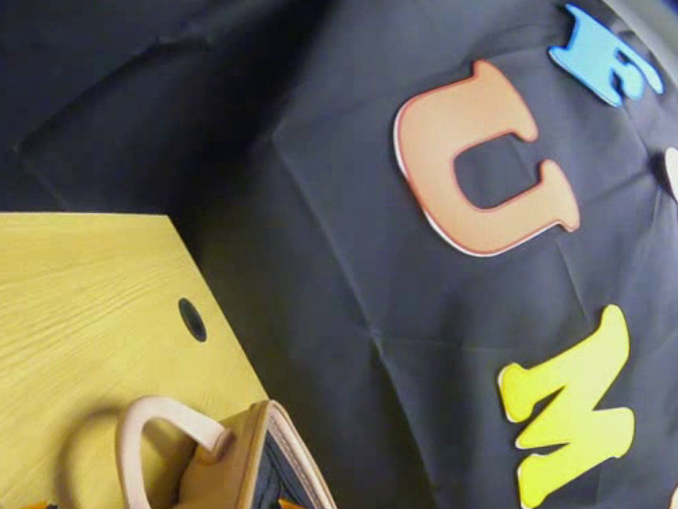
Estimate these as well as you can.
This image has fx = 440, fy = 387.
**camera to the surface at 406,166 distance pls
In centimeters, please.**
55.2 centimeters

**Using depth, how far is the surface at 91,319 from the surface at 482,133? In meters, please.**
0.554 meters

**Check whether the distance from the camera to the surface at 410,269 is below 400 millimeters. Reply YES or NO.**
NO

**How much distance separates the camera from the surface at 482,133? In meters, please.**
0.567 meters

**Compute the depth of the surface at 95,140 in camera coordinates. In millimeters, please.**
468 millimeters

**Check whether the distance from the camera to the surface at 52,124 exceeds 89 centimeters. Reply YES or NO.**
NO

